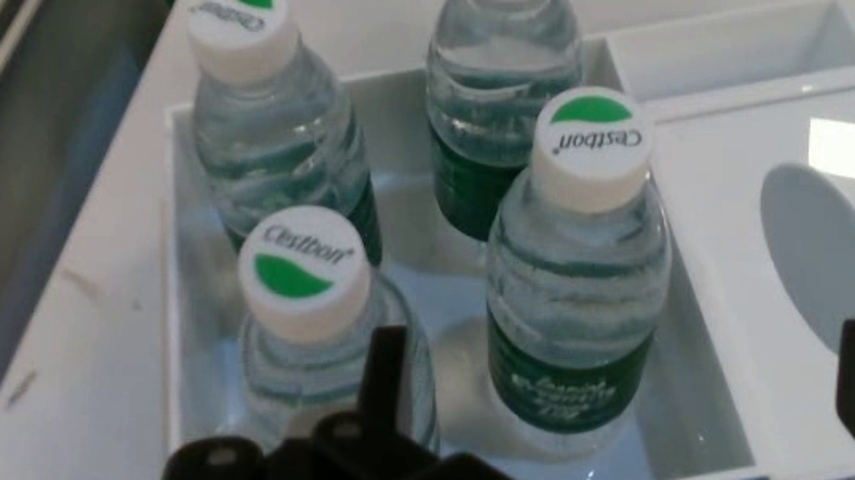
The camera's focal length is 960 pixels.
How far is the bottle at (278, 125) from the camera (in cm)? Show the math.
Physical span ~ 5.4 cm
Edge pixels: (195, 140), (353, 112)
Apparent span = sqrt((353 - 195)**2 + (140 - 112)**2) = 160 px
Distance from the camera = focal length * physical span / apparent span = 960 * 5.4 / 160 = 32.4 cm
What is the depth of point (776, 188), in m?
0.377
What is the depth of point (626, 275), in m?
0.288
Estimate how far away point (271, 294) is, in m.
0.238
